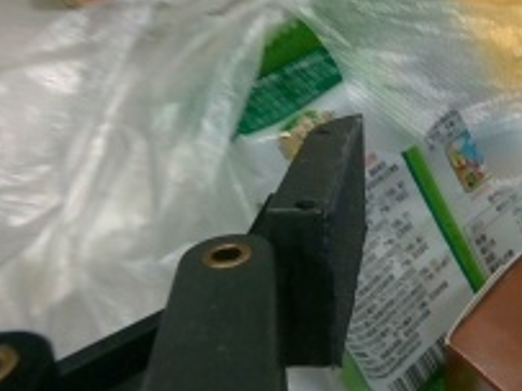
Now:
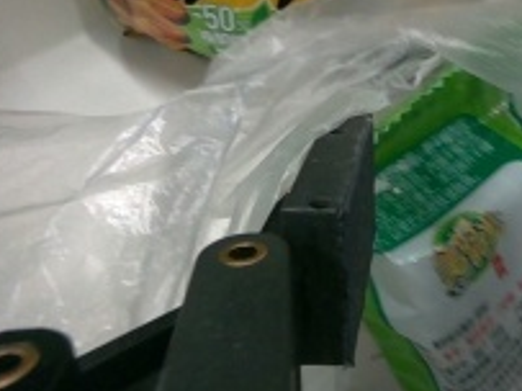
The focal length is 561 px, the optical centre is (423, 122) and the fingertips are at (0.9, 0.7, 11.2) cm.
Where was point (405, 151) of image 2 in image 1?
[270, 71]
